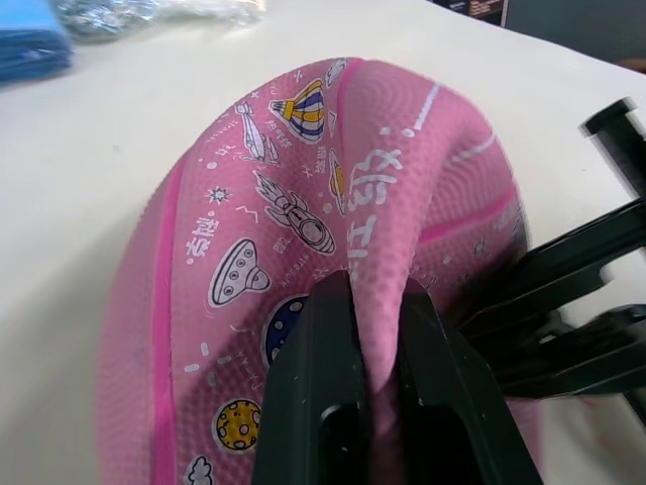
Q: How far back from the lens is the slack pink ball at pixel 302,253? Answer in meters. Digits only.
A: 0.110
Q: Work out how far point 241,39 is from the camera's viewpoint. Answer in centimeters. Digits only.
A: 41.5
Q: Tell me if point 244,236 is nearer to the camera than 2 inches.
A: No
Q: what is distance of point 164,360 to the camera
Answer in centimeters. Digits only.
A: 9.0
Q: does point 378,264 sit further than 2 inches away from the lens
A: Yes
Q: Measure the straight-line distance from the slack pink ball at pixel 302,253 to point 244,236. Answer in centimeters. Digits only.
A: 1.6
